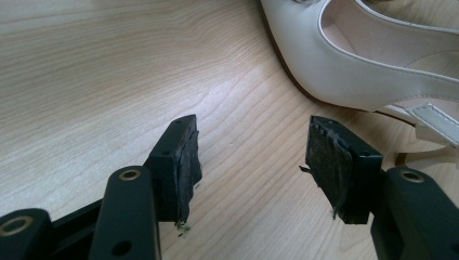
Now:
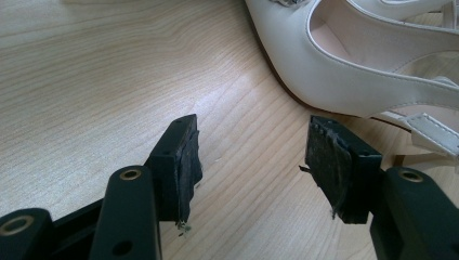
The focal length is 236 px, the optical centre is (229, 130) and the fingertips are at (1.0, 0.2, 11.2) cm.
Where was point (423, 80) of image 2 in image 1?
[428, 74]
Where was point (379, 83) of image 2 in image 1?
[386, 77]
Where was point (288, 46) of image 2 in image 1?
[299, 40]
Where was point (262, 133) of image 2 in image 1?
[272, 123]
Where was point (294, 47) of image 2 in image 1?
[306, 41]
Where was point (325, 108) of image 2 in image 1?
[332, 102]
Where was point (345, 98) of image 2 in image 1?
[352, 92]
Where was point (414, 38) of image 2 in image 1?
[419, 38]
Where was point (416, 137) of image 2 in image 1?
[420, 129]
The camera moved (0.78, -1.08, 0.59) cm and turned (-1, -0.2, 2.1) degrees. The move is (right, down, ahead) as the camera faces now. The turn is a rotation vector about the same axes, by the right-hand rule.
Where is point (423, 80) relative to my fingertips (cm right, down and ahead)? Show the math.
Same point in image 1: (428, 74)
Lens distortion: small
Corrected for the turn = (428, 74) rotated by (1, 0.2, -2.1) degrees = (428, 62)
Shift in y = 62 - 80 = -18 px
Pixels from centre = 62 - 130 = -68 px
Depth = (focal length × move down - pixels from centre × move ahead) / shift = (236 × (-1.08) - (-68) × 0.59) / (-18) = (-254.88 - (-40.12)) / (-18) = -214.76 / (-18) = 11.9 cm
Right of the camera = (x - centre x) × depth / focal length = (423 - 229) × 11.9 / 236 = 9.8 cm
Down from the camera = (y - centre y) × depth / focal length = (80 - 130) × 11.9 / 236 = -2.5 cm
Offset = (right, down, depth) - fingertips = (9.8, -2.5, 11.9) - (1.0, 0.2, 11.2) = (8.8, -2.7, 0.7) cm
Between the fingers? no
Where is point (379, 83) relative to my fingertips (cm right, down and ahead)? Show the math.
Same point in image 1: (386, 77)
Lens distortion: small
Corrected for the turn = (386, 77) rotated by (1, 0.2, -2.1) degrees = (386, 67)
Shift in y = 67 - 83 = -16 px
Pixels from centre = 67 - 130 = -63 px
Depth = (focal length × move down - pixels from centre × move ahead) / shift = (236 × (-1.08) - (-63) × 0.59) / (-16) = (-254.88 - (-37.17)) / (-16) = -217.71 / (-16) = 13.6 cm
Right of the camera = (x - centre x) × depth / focal length = (379 - 229) × 13.6 / 236 = 8.6 cm
Down from the camera = (y - centre y) × depth / focal length = (83 - 130) × 13.6 / 236 = -2.7 cm
Offset = (right, down, depth) - fingertips = (8.6, -2.7, 13.6) - (1.0, 0.2, 11.2) = (7.6, -2.9, 2.4) cm
Between the fingers? no
